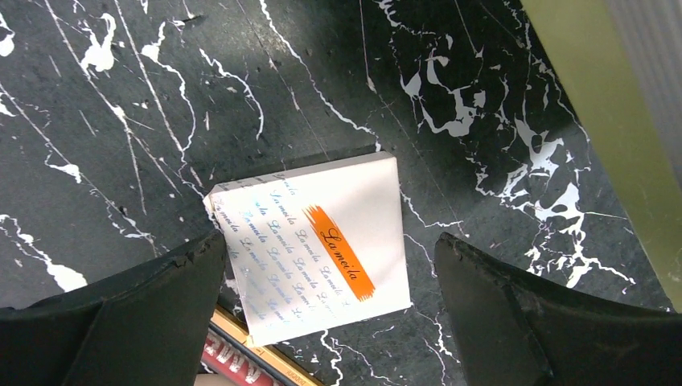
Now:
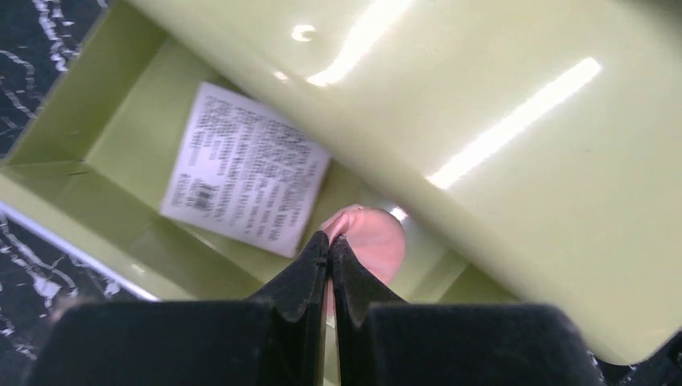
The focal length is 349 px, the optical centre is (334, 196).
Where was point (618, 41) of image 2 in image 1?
out of view
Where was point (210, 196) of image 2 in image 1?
out of view
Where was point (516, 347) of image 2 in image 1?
on the gripper
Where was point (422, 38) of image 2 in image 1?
out of view
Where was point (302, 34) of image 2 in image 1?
out of view
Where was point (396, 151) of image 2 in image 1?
out of view
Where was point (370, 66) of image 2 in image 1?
out of view
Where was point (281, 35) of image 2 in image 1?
out of view
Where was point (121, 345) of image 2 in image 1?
on the gripper
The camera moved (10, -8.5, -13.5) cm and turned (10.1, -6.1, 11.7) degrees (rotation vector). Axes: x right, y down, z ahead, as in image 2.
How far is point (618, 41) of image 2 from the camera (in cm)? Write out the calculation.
Match in image 1: out of view, so can't triangulate
Estimated depth ≈ 10.8 cm
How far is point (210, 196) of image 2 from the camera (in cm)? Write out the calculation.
Match in image 1: out of view, so can't triangulate
Estimated depth ≈ 19.3 cm
